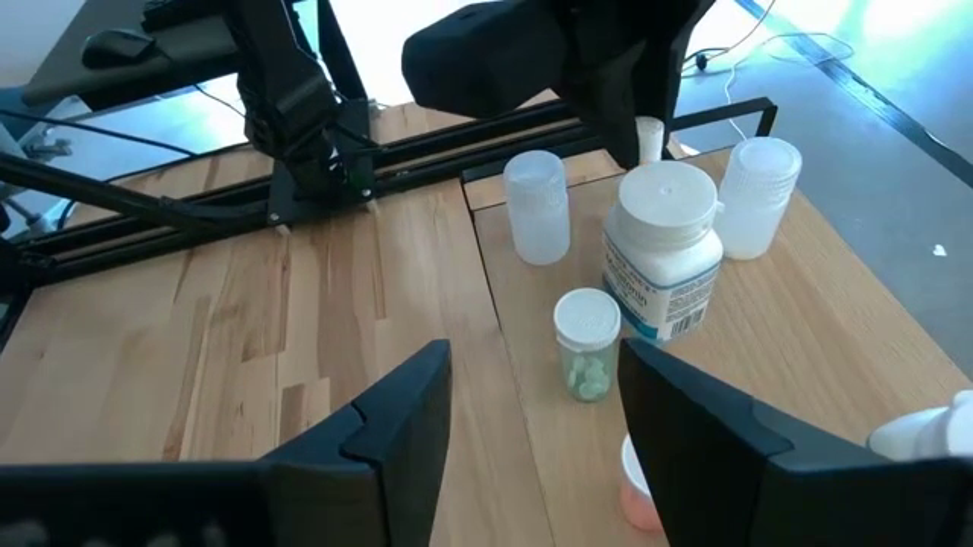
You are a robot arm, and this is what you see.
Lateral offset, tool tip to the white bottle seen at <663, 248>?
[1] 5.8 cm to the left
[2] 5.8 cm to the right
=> [2] 5.8 cm to the right
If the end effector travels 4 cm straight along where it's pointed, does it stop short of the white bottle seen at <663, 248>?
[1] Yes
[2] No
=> [1] Yes
